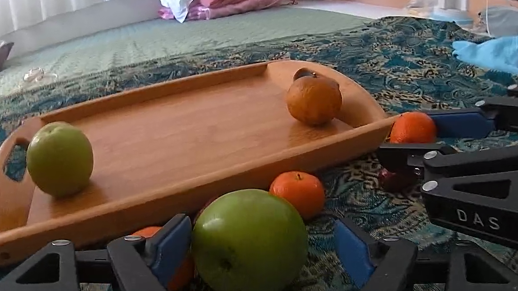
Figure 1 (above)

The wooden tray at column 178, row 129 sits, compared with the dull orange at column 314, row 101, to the left in the photo.
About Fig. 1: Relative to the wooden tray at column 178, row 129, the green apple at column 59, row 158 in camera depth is closer.
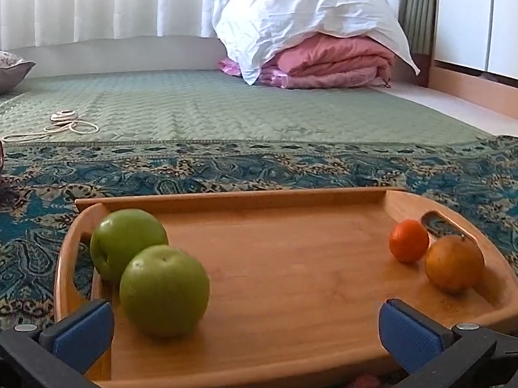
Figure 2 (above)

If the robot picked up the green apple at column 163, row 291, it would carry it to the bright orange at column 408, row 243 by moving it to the right in the frame.
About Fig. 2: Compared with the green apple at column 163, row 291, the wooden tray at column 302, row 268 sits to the right in the photo.
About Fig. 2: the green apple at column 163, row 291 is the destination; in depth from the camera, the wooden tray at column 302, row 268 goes closer
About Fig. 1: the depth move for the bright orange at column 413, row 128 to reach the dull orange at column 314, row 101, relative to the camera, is farther
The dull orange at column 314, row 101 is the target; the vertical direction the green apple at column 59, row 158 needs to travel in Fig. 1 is up.
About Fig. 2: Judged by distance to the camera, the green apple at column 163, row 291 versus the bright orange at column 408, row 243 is closer.
